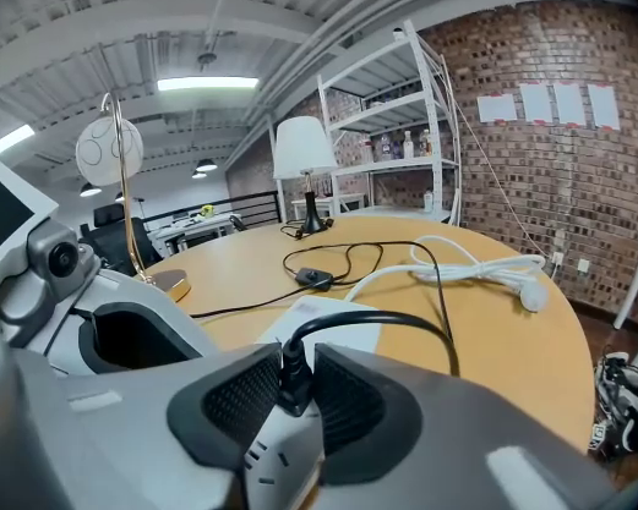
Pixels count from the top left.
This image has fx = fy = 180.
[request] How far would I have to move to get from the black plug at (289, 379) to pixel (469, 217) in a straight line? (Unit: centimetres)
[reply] 172.7
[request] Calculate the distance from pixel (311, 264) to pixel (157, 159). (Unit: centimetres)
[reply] 579.6
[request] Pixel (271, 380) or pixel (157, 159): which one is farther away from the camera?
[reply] pixel (157, 159)
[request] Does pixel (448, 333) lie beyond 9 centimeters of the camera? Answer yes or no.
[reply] yes
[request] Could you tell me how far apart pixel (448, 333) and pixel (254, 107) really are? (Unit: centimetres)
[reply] 363.2
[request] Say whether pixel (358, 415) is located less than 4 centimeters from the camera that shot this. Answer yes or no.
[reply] no
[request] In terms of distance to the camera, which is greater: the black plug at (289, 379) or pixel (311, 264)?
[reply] pixel (311, 264)
